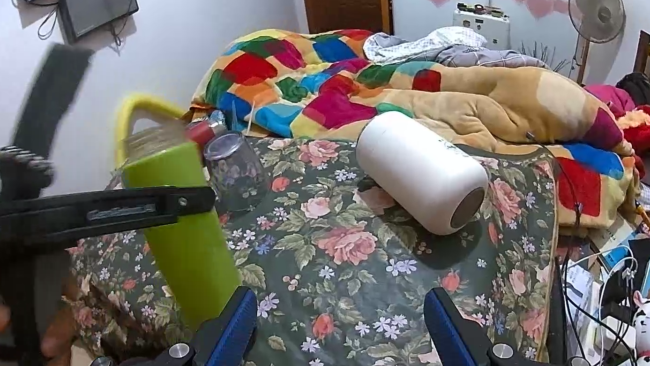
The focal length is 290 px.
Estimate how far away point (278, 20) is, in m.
2.122
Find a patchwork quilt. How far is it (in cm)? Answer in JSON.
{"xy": [347, 88], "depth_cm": 70.9}
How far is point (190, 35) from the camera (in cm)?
133.3
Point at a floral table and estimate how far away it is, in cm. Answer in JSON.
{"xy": [370, 285], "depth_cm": 26.7}
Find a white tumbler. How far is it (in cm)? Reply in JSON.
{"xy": [422, 182], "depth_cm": 25.0}
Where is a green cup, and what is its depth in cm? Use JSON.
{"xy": [183, 229], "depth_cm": 17.2}
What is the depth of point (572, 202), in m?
0.407
